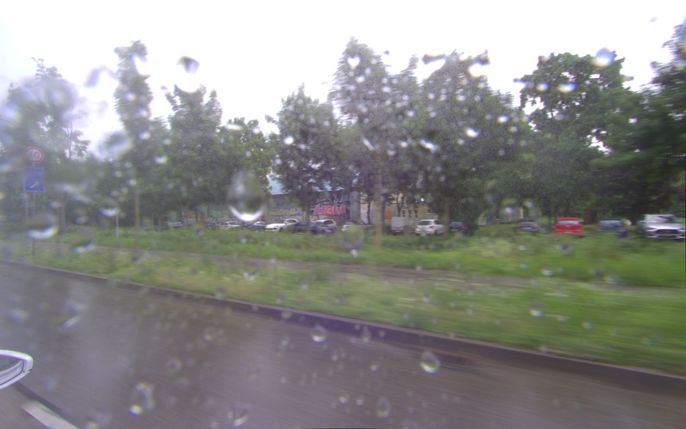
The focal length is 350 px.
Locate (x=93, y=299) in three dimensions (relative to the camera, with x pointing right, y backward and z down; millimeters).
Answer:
(-4929, -6925, 1480)

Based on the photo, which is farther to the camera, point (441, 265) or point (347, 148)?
point (347, 148)

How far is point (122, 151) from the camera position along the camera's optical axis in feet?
34.0

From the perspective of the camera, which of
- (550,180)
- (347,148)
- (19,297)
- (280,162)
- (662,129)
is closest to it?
(19,297)

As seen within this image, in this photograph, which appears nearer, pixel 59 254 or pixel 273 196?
pixel 59 254

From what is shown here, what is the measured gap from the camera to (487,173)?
16.4 metres

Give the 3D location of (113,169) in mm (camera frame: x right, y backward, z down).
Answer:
(-15342, -23417, -3277)

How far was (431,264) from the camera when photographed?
10.5m

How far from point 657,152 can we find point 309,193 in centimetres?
1780

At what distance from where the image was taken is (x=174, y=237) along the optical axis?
20550mm

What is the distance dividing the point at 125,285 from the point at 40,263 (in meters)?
6.16

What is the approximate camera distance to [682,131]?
511 inches

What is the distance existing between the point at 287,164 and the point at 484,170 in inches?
474

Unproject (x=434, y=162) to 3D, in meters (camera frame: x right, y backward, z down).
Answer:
(4.96, -19.20, -3.06)

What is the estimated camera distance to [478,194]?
33475 millimetres

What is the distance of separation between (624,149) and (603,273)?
1100 centimetres

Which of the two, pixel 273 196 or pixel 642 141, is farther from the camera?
pixel 273 196

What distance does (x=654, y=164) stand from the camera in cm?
1378

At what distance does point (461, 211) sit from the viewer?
33.9m

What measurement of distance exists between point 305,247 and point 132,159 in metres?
7.18

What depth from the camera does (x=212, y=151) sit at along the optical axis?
16.6 m

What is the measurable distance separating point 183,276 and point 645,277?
397 inches

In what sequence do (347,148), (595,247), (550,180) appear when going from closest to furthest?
(595,247)
(347,148)
(550,180)
